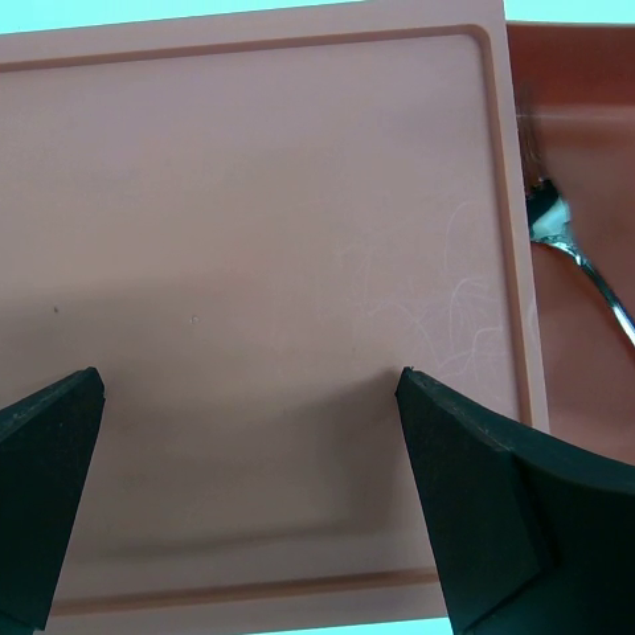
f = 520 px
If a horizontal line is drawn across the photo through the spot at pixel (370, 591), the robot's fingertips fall above it.
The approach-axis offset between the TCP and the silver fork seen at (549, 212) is 10 centimetres.
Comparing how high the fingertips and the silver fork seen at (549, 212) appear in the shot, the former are lower.
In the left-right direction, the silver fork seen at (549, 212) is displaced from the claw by 13 centimetres right.
